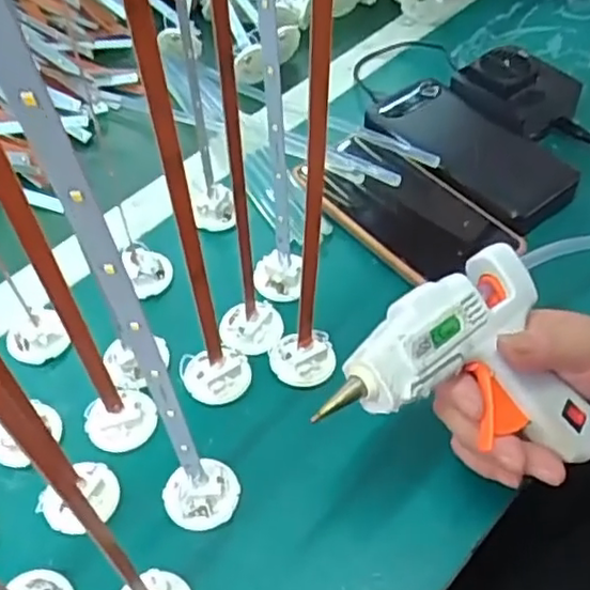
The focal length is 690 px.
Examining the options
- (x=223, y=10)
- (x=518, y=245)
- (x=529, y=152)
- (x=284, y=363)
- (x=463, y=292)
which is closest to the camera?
(x=223, y=10)

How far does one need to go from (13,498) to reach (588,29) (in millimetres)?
606

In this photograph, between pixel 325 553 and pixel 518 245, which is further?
pixel 518 245

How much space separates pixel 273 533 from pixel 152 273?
7.36 inches

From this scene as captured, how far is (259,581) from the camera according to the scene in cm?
33.9

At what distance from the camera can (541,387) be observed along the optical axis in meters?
0.325

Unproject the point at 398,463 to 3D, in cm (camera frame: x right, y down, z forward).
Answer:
(5.7, 9.4, 37.7)

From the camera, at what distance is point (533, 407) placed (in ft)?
1.063

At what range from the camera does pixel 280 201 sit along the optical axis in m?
0.409

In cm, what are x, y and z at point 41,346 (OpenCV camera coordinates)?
(-15.2, 3.2, 41.9)

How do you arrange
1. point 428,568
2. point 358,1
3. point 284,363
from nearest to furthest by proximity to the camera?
point 428,568 → point 284,363 → point 358,1

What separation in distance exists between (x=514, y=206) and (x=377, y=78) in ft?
0.612

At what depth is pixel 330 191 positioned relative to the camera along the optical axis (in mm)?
493

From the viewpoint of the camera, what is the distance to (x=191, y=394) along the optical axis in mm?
400

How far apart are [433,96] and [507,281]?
0.259 metres

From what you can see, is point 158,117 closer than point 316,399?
Yes

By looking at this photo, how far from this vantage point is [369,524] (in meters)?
0.359

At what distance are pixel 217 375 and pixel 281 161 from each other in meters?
0.126

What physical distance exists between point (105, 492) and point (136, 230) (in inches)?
8.47

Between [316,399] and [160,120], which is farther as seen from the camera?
[316,399]

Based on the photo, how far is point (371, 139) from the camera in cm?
51.4

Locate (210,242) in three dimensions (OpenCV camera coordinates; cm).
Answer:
(-5.9, -3.6, 49.3)

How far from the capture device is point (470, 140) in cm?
50.3
